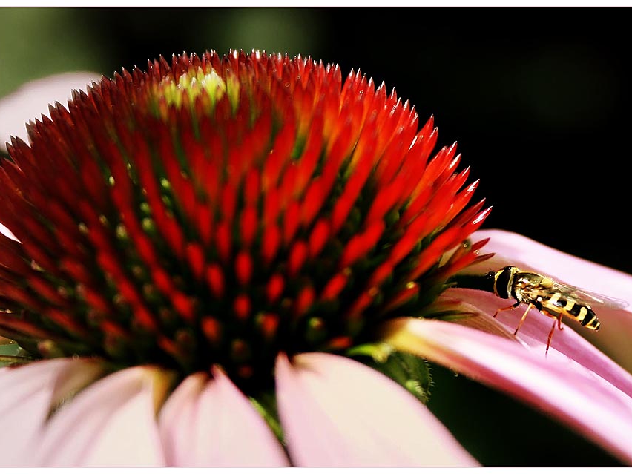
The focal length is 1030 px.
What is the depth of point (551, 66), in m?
0.098
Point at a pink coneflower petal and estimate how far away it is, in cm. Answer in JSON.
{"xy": [538, 385], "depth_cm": 7.0}
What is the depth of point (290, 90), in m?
0.081
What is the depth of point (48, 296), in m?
0.074
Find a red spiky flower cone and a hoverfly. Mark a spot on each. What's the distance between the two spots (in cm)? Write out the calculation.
Red spiky flower cone: pixel (217, 219), depth ≈ 7.5 cm
Hoverfly: pixel (549, 297), depth ≈ 8.3 cm
Difference across the image ≈ 2.7 cm
Depth difference = 8.3 - 7.5 = 0.8 cm
Straight-line distance = √(difference across the image² + depth difference²) = √(2.7² + 0.8²) = 2.8 cm
